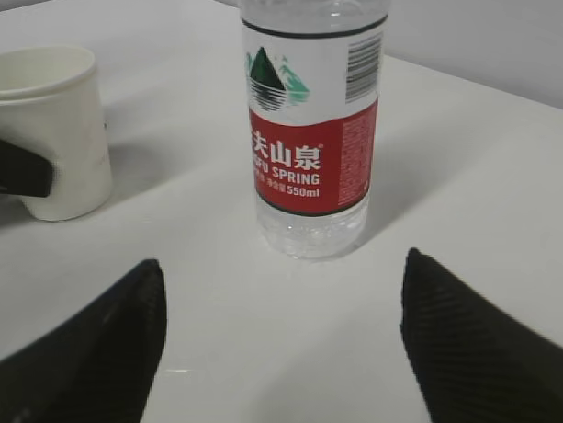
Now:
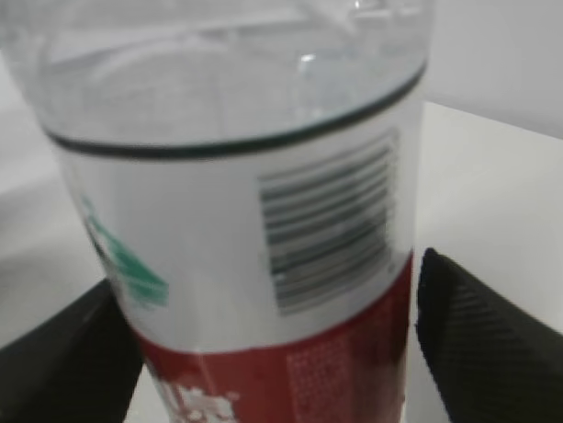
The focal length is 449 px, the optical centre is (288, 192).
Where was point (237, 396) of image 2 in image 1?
[322, 146]
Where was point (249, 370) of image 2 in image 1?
[329, 133]
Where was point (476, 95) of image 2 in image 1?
[436, 57]
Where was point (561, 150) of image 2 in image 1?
[488, 95]
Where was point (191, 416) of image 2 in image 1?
[297, 165]
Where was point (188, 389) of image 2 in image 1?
[301, 147]
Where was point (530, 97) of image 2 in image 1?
[472, 59]
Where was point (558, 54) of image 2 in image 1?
[491, 29]
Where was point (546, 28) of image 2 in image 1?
[484, 11]
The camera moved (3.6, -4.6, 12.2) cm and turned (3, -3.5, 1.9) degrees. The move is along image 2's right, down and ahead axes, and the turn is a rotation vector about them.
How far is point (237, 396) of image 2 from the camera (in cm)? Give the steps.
In image 1: (322, 146)
Lens distortion: small
Corrected for the turn = (322, 146) rotated by (-3, 3.5, -1.9) degrees = (348, 168)
Parallax in y = 168 − 396 = -228 px
Pixels from centre = 168 − 192 = -24 px
Depth = (focal length × move down − pixels from centre × move ahead) ÷ parallax = (449 × (-4.6) − (-24) × 12.2) ÷ (-228) = (-2065.4 − (-292.8)) ÷ (-228) = -1772.6 ÷ (-228) = 7.8 cm
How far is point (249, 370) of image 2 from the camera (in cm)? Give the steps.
In image 1: (329, 133)
Lens distortion: small
Corrected for the turn = (329, 133) rotated by (-3, 3.5, -1.9) degrees = (355, 155)
Parallax in y = 155 − 370 = -215 px
Pixels from centre = 155 − 192 = -37 px
Depth = (focal length × move down − pixels from centre × move ahead) ÷ parallax = (449 × (-4.6) − (-37) × 12.2) ÷ (-215) = (-2065.4 − (-451.4)) ÷ (-215) = -1614 ÷ (-215) = 7.5 cm
